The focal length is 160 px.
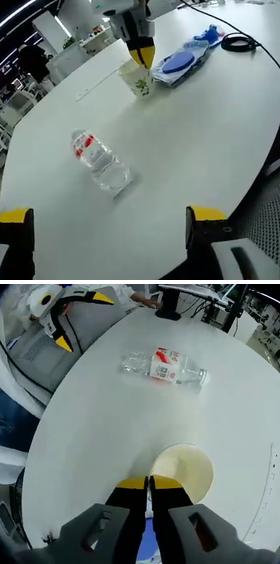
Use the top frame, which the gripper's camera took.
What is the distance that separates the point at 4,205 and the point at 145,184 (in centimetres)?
45.6

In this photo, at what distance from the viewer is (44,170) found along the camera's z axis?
35.6 cm

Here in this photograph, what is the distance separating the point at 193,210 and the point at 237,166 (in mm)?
121

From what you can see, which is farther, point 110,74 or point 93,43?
point 93,43

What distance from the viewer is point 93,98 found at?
0.498 metres

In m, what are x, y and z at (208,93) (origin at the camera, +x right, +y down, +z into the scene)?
(0.135, -0.087, 0.283)

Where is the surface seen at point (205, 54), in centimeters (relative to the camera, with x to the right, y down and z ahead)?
(19.4, -23.3, 38.2)

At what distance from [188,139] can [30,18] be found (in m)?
6.460

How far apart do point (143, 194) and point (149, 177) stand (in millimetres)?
26

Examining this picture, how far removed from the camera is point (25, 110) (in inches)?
91.93

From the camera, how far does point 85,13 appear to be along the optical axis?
3796mm

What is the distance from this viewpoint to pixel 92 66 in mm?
814

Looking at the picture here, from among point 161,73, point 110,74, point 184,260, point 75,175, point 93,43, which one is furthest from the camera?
point 93,43

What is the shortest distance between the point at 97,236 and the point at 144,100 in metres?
0.289

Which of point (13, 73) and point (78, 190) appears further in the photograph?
point (13, 73)

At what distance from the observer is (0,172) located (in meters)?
2.494

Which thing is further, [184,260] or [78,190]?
[78,190]

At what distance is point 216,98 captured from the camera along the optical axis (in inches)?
10.47

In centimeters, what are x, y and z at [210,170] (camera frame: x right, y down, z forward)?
(9.4, 3.9, 19.4)

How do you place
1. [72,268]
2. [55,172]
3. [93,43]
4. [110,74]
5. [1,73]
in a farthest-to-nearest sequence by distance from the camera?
[93,43] → [1,73] → [110,74] → [55,172] → [72,268]

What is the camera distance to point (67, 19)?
4.462 metres

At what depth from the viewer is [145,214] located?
0.633 ft

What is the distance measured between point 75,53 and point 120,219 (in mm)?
1784
